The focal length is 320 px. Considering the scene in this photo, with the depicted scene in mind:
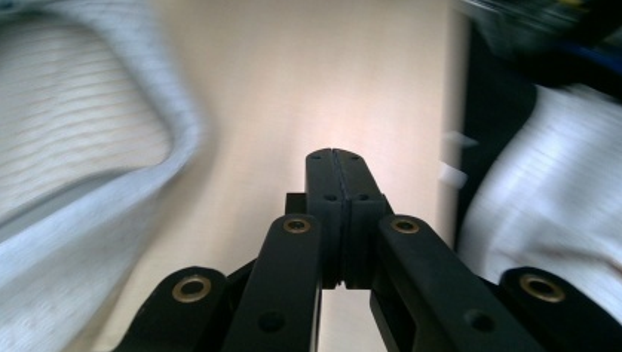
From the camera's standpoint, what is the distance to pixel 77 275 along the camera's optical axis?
0.119 metres

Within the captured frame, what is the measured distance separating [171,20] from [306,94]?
75 mm

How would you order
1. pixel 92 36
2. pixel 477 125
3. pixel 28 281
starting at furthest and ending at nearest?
pixel 477 125 → pixel 92 36 → pixel 28 281

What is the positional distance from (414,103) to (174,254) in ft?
0.449

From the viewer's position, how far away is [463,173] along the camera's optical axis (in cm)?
17.6

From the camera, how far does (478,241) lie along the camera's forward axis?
6.70 inches

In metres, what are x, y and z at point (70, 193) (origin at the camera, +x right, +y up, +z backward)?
(-0.094, -0.007, -0.125)

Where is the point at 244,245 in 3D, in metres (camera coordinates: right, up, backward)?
(-0.028, -0.029, -0.134)

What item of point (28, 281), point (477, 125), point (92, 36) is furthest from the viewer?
point (477, 125)

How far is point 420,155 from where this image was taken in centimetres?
16.3

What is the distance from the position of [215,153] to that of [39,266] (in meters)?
0.076

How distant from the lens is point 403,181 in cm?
15.7

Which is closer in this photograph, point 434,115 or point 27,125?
point 27,125

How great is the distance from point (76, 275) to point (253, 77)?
0.109 metres

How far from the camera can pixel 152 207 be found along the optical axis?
0.427 feet

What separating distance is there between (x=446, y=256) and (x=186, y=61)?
140 mm

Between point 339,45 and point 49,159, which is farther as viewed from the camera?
point 339,45

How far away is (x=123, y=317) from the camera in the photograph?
0.387 ft

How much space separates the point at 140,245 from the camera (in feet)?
0.412

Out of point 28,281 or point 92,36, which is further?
point 92,36

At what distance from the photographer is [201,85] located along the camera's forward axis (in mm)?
149

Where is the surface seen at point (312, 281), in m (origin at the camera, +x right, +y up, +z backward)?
(0.000, -0.019, -0.058)

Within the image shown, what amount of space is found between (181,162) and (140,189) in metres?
0.019
